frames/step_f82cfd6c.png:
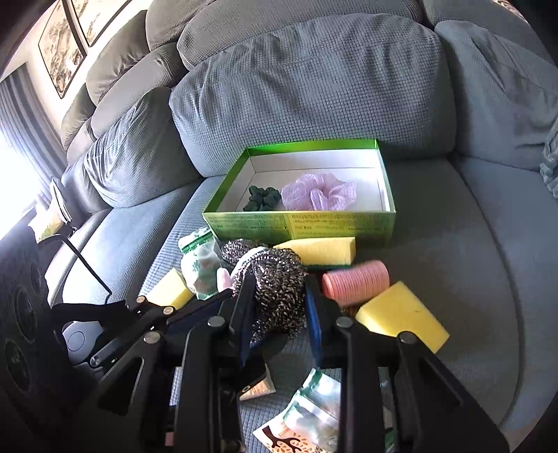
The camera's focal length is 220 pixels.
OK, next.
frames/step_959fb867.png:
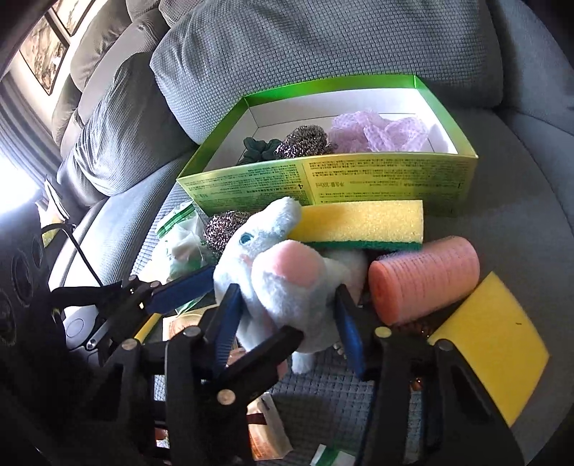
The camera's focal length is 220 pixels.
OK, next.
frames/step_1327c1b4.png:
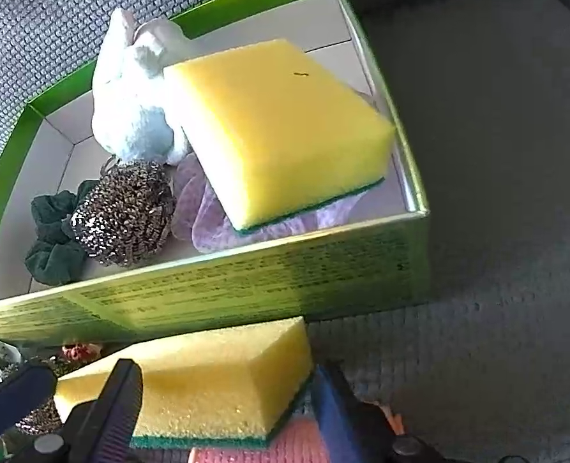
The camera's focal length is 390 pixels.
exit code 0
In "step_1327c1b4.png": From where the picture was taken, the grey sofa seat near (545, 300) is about 14.3 cm away.
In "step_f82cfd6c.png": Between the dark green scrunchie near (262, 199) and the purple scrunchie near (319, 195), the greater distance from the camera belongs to the dark green scrunchie.
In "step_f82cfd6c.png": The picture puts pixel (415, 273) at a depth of 23.7 cm.
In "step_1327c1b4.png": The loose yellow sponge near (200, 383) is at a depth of 11.1 cm.
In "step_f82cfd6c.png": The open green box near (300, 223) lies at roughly 28.1 cm from the camera.
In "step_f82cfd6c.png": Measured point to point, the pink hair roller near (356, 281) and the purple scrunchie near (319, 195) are 14.5 cm apart.
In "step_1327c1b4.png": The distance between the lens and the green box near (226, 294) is 14.5 cm.
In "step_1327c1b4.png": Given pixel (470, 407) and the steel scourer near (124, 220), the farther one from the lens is the steel scourer near (124, 220).
